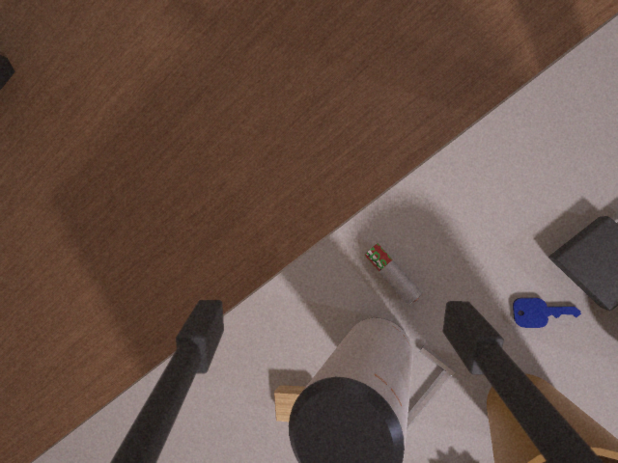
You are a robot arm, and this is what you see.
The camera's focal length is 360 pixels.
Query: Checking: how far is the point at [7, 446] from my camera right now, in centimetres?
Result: 136.4 cm
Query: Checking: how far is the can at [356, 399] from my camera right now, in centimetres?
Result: 15.6 cm
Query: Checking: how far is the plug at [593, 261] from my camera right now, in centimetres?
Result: 23.0 cm
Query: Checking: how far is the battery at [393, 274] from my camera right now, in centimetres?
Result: 26.9 cm
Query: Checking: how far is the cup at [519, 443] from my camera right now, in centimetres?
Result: 17.1 cm
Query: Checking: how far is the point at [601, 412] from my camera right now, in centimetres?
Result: 24.0 cm
